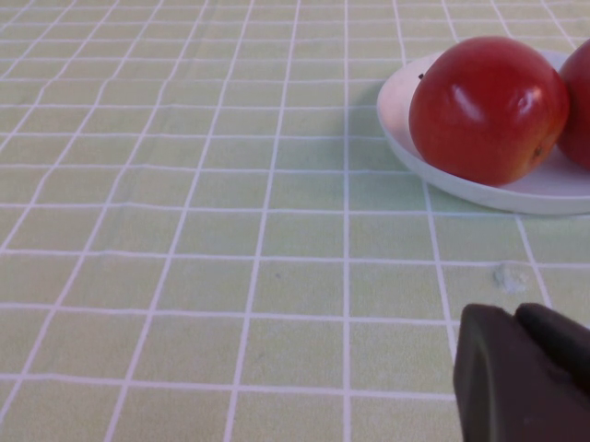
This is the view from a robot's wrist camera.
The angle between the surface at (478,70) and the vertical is 61°.
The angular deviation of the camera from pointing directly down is 49°.
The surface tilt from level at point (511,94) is 48°.
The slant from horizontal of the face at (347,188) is 0°.
